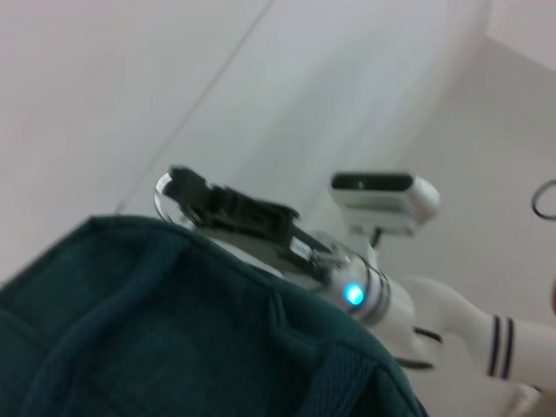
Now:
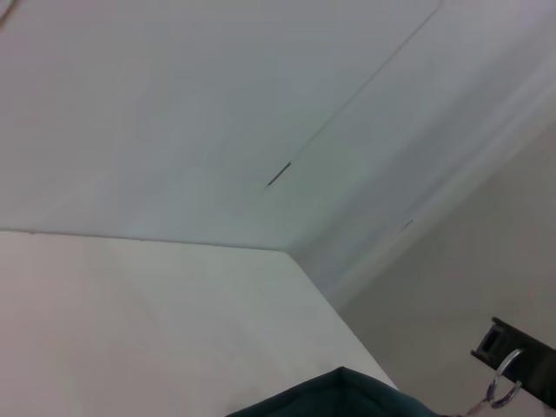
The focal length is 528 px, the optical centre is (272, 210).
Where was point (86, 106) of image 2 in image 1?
out of view
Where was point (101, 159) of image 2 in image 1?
out of view
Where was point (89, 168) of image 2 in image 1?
out of view
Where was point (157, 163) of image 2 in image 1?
out of view
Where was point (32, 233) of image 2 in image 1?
out of view
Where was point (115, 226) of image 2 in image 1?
out of view
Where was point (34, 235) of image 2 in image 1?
out of view
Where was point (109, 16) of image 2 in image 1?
out of view
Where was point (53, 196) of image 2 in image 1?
out of view
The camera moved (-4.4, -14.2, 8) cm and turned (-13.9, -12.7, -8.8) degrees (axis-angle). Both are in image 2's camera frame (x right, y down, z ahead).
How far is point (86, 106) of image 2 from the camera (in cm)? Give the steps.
In image 1: out of view, so can't triangulate
Depth by eye ~ 35.3 cm
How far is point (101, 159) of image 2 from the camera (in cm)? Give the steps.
In image 1: out of view, so can't triangulate
Depth by eye ~ 40.4 cm
